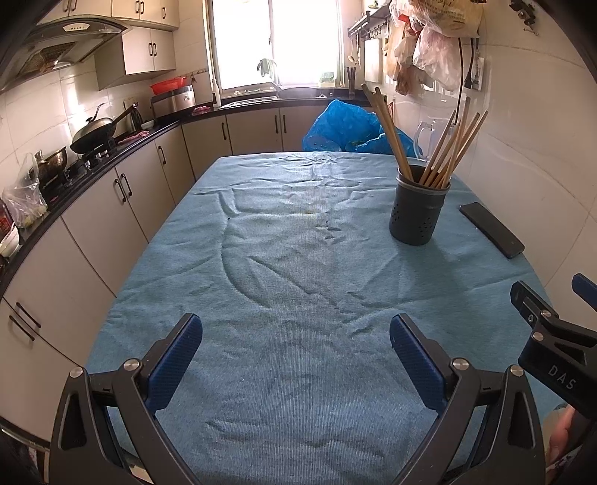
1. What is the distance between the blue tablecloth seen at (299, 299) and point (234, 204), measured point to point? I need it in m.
0.249 m
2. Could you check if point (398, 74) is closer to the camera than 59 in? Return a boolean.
True
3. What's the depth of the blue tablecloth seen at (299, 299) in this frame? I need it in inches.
10.2 in
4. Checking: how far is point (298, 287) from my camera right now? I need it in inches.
10.7 in
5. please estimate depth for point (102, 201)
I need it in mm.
720 mm
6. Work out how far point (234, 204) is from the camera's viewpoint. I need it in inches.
16.6 in
